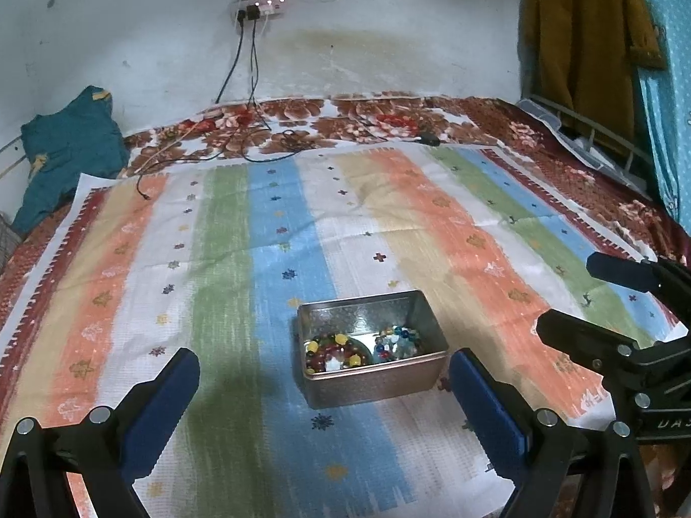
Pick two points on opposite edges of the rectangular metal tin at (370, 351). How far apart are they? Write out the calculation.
Actual size ≈ 11.2 cm
Endpoints: (364, 296), (377, 401)
Apparent size = √((377 − 364)² + (401 − 296)²) = 106 px
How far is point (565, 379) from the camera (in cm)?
28.3
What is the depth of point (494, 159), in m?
0.814
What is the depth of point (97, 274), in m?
0.445
